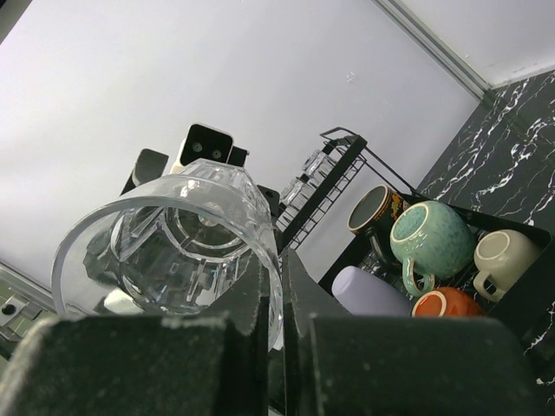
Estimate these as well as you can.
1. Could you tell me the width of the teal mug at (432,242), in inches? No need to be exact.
I'd estimate 4 in.
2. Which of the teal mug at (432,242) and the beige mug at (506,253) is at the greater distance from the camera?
The teal mug sits farther back.
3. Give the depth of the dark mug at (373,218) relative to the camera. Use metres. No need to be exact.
0.55 m.
